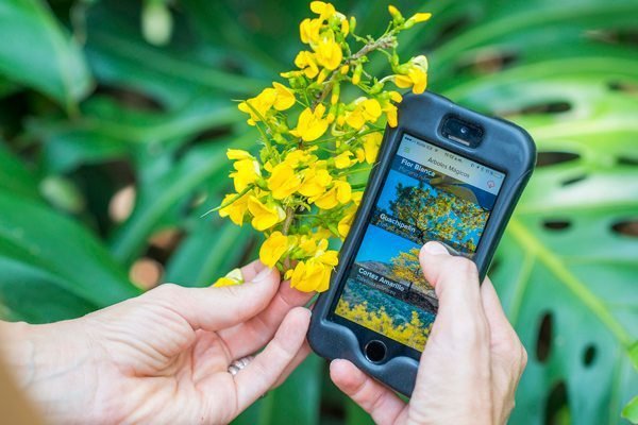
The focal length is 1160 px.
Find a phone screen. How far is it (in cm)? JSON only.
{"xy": [403, 232], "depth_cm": 52.0}
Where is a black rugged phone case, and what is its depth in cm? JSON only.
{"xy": [423, 126], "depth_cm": 51.5}
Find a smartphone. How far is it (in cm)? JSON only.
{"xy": [410, 211], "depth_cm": 51.8}
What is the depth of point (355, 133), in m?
0.48
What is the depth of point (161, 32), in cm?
73.9
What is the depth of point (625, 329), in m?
0.59
